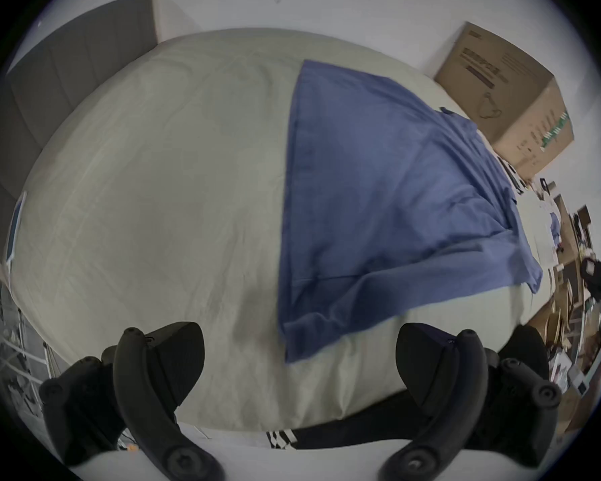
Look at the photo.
Query: How far is the point at column 417, row 364 from me, looking through this camera?
Result: 6.3 cm
Query: is the point at column 235, row 211 more distant from the lens than the point at column 260, row 386
Reply YES or NO.
Result: YES
Query: Estimate the true distance between the point at column 235, row 211 and the point at column 335, row 205.
Result: 8.8 cm
Query: How far off is the point at column 335, row 205 from whoever took this picture?
Result: 16.9 cm
Query: What's the camera's distance to the point at column 337, row 158?
Result: 19.1 cm
Query: How far does the point at column 157, row 134 lie from the point of view of this shot?
Result: 16.7 cm
Query: how far away is the point at column 326, row 165 from the camera in this shot
Result: 18.4 cm
